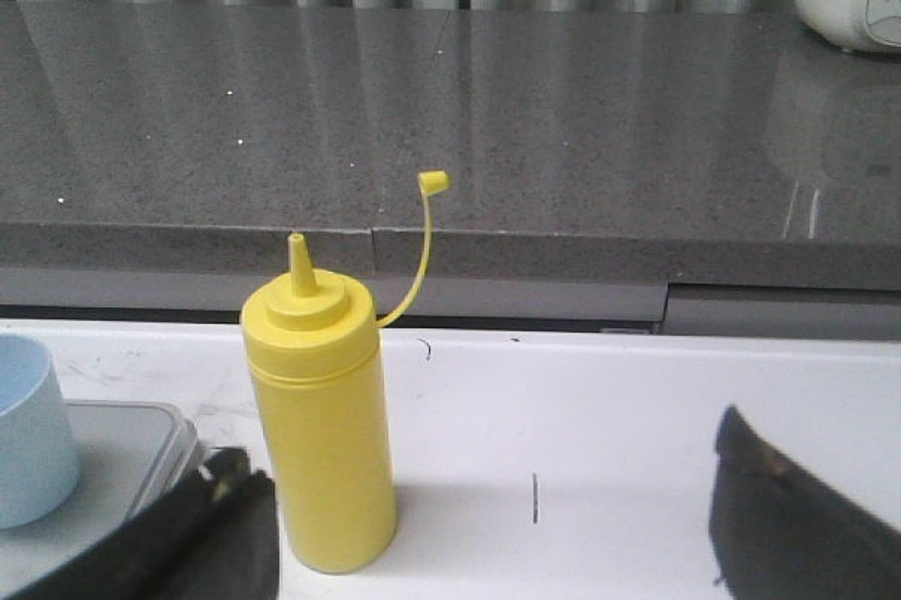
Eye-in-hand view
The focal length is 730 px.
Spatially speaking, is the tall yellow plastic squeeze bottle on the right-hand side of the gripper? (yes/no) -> no
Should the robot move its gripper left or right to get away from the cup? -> right
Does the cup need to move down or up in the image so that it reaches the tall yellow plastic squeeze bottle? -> up
